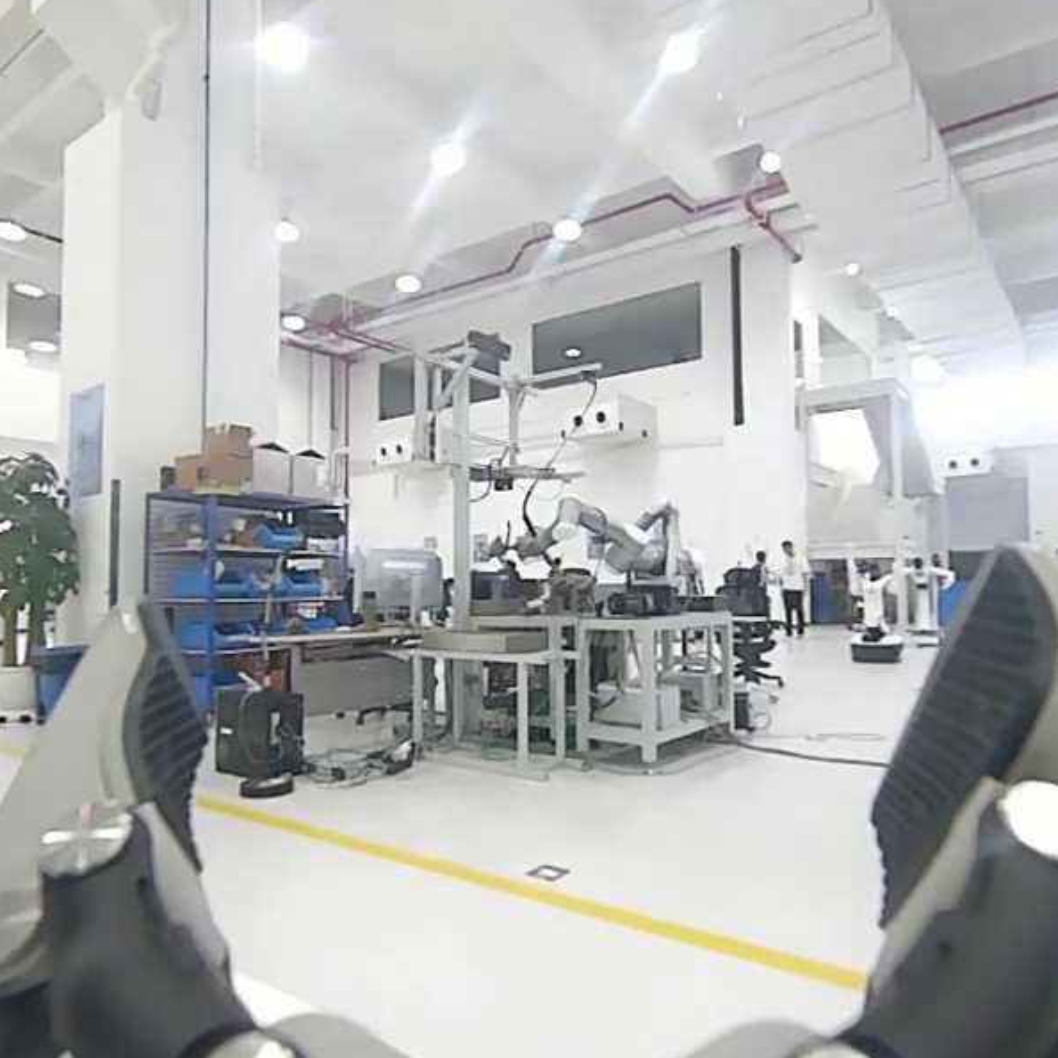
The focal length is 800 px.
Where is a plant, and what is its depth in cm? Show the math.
Position in the image: (25, 537)
Opposite edges: (9, 459), (42, 636)
Size in pixels = sqrt((42 - 9)^2 + (636 - 459)^2) = 180 px
Actual size: about 115.9 cm
Depth = focal length * actual size / size in pixels = 800 * 115.9 / 180 = 515.1 cm
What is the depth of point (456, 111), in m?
6.30
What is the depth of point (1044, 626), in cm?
7.9
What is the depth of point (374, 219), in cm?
695.5
